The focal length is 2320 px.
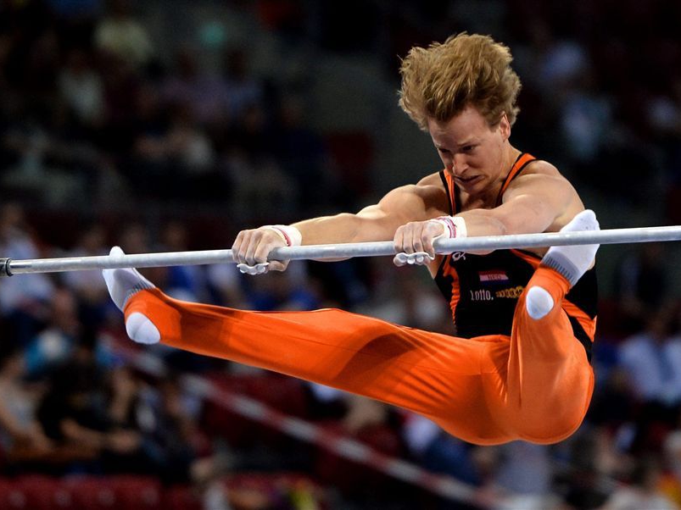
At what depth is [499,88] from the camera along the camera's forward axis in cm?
884

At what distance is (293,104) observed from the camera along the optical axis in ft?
74.3

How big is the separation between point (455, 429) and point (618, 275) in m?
12.4

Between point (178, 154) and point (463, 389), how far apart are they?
1161cm

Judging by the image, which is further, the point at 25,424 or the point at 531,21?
the point at 531,21

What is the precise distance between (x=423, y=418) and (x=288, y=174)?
483cm

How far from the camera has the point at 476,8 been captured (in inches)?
1059

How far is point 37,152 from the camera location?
19292 millimetres

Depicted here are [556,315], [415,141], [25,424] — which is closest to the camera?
[556,315]

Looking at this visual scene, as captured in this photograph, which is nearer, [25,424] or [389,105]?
[25,424]

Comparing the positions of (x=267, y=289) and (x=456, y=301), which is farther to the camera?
(x=267, y=289)

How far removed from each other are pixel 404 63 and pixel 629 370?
420 inches

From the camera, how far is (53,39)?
2092 centimetres

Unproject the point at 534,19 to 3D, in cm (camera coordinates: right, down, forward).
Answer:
(219, -266, 2609)

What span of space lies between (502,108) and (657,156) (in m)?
15.1

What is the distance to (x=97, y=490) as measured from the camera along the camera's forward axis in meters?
14.9

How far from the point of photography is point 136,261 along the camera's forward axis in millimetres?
8716

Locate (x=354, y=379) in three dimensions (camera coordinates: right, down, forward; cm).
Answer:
(6, 51, 941)

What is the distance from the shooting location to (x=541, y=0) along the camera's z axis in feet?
88.2

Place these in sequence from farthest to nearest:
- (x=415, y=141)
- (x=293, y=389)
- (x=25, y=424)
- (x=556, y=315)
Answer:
(x=415, y=141), (x=293, y=389), (x=25, y=424), (x=556, y=315)

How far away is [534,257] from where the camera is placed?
926 centimetres

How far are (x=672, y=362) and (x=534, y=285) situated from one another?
39.2 ft

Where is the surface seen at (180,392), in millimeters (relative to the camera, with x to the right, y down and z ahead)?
(-1188, 1021, 17177)
